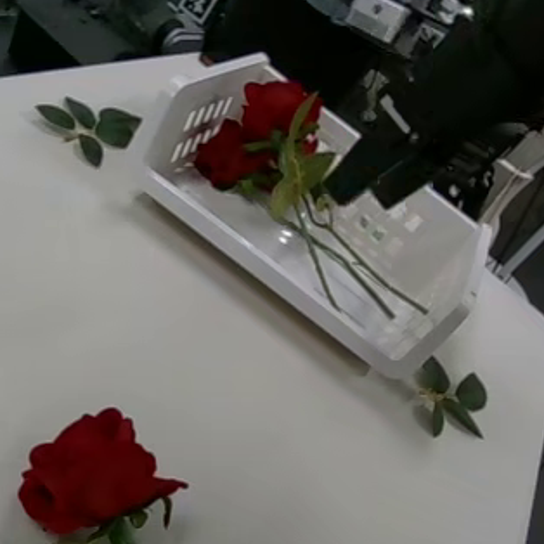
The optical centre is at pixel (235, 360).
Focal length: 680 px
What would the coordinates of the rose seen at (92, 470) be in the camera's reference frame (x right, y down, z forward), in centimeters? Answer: (-8.3, 6.4, 39.5)
